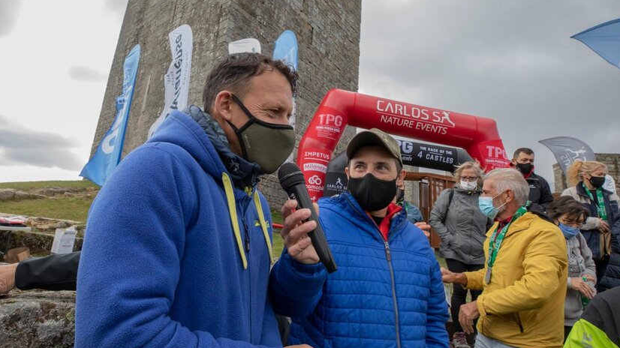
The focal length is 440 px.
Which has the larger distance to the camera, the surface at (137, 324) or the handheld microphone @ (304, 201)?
That's the handheld microphone @ (304, 201).

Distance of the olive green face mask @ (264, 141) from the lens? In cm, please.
89.8cm or so.

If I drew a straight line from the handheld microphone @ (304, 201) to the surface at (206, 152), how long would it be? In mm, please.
Looks like 247mm.

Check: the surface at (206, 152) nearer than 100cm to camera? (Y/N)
Y

